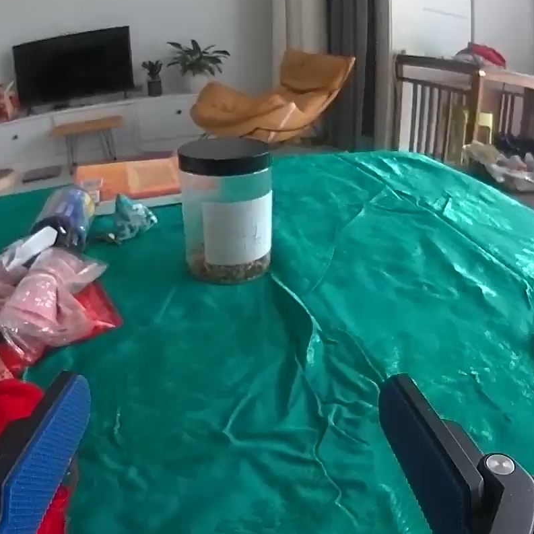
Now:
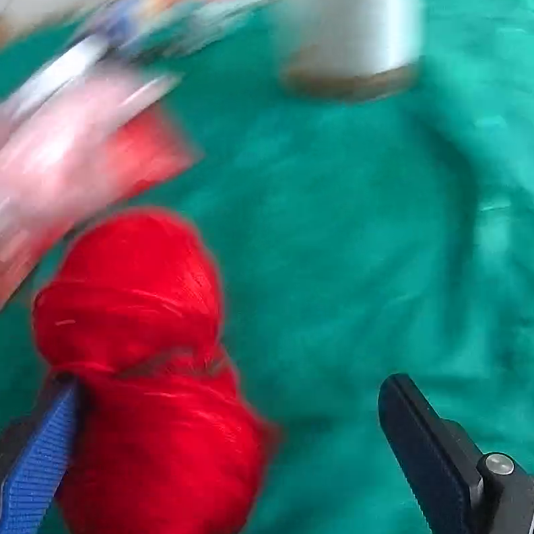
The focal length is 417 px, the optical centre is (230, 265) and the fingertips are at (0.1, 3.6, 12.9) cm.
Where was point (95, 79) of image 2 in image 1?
[57, 254]
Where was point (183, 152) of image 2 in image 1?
[112, 318]
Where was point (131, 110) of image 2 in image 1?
[84, 281]
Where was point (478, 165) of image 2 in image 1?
[307, 317]
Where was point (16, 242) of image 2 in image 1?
[9, 360]
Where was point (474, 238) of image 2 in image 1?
[303, 358]
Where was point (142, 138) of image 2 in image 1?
[87, 305]
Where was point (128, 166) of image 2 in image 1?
[80, 322]
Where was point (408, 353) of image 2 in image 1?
[253, 422]
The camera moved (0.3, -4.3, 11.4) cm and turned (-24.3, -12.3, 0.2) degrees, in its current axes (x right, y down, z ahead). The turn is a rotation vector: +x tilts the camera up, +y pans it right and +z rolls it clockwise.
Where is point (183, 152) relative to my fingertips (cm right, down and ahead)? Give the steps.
Match in image 1: (112, 318)
Lens distortion: too large to triangulate
Estimated depth ≈ 24.0 cm
Right of the camera ≈ -2.8 cm
Down from the camera ≈ -6.7 cm
From the fingertips = (right, down, depth) − fingertips = (-2.8, -6.7, 24.0) − (0.1, 3.6, 12.9) = (-2.9, -10.3, 11.1) cm
Would closing now pinch that exact spot? no
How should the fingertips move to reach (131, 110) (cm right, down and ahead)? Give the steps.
Match in image 1: (84, 281)
Lens distortion: too large to triangulate
Estimated depth ≈ 22.7 cm
Right of the camera ≈ -5.8 cm
Down from the camera ≈ -9.1 cm
From the fingertips = (right, down, depth) − fingertips = (-5.8, -9.1, 22.7) − (0.1, 3.6, 12.9) = (-5.9, -12.7, 9.8) cm
Would closing now pinch that exact spot? no
